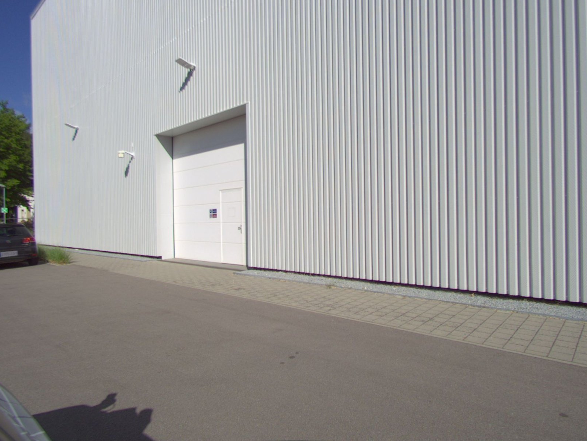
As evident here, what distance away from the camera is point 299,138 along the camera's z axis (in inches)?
331

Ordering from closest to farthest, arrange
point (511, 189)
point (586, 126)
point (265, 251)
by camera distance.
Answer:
point (586, 126) < point (511, 189) < point (265, 251)

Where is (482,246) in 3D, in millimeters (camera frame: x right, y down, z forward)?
(3032, 402, 5838)

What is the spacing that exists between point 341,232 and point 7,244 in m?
11.1

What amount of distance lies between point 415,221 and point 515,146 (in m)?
1.92

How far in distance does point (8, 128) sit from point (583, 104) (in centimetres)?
4590

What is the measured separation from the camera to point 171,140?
1354cm

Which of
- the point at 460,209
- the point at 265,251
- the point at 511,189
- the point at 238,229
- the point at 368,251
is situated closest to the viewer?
the point at 511,189

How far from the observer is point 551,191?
5.17 m

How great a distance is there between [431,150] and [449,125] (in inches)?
19.1

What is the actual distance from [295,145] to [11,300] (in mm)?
6647

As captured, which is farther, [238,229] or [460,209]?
[238,229]

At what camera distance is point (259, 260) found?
936cm

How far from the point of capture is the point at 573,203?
16.5 feet

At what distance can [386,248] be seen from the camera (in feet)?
22.9

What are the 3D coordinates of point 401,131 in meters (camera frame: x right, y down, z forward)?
(1.99, -1.61, 6.75)

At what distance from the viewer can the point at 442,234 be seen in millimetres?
6276

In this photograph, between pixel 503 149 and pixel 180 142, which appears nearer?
pixel 503 149

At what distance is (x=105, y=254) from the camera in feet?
53.5

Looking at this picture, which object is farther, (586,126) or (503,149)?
(503,149)

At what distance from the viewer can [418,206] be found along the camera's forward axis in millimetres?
6568

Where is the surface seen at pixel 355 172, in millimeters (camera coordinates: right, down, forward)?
(1257, -948, 7410)

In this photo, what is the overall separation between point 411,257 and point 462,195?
1.40 meters
